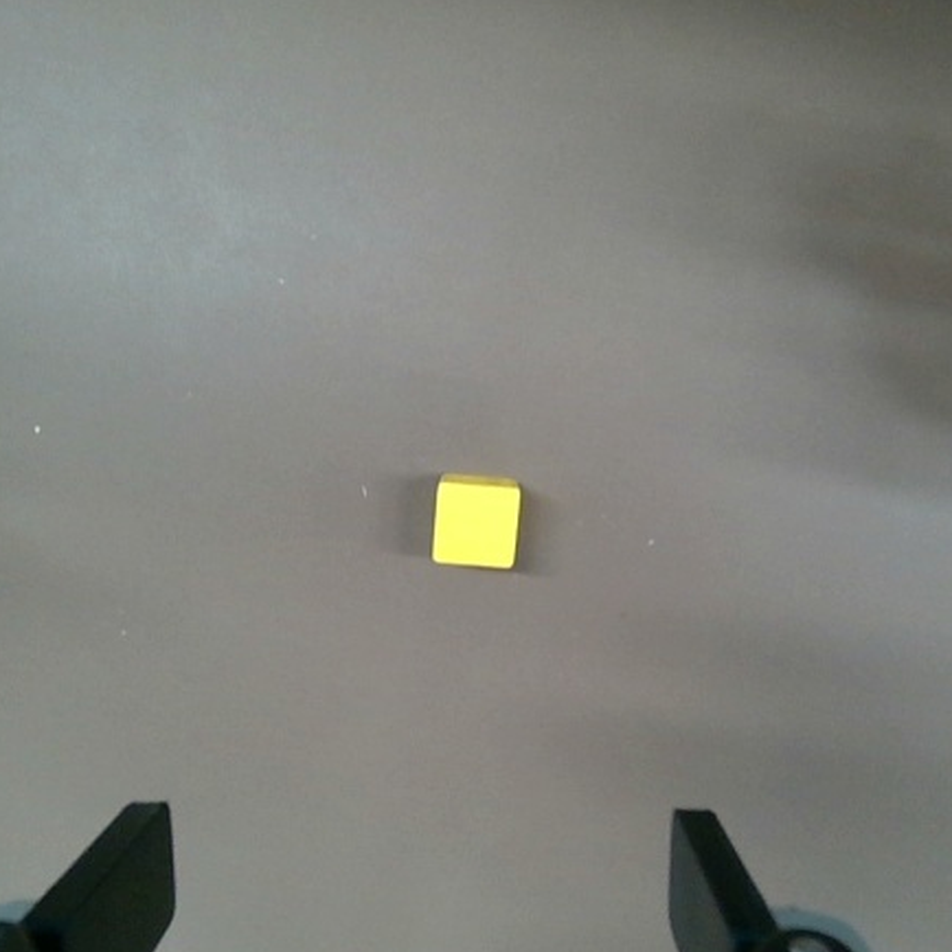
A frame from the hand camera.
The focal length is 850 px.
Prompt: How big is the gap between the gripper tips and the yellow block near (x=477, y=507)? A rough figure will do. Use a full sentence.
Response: The yellow block near (x=477, y=507) sits 14 inches from the gripper's fingertips.

